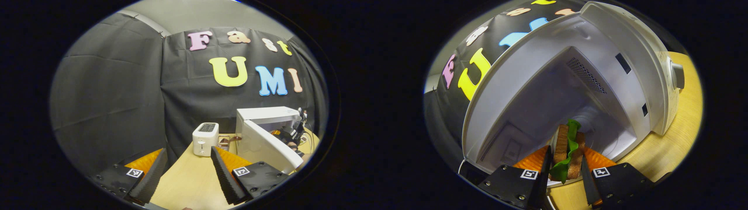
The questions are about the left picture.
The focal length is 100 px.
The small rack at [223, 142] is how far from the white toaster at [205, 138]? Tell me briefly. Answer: 0.132 m
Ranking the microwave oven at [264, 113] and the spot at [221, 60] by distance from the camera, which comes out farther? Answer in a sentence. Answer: The spot at [221, 60] is further.
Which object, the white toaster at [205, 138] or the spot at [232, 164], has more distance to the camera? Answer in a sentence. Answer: It would be the white toaster at [205, 138].
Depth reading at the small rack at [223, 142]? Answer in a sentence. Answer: I'd say 0.481 m.
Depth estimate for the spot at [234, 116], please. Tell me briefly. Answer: 0.738 m, roughly.
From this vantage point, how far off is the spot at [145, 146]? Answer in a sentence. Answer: I'd say 0.615 m.
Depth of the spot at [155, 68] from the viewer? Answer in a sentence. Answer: I'd estimate 0.795 m.
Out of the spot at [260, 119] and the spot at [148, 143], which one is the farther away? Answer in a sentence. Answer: That would be the spot at [148, 143].
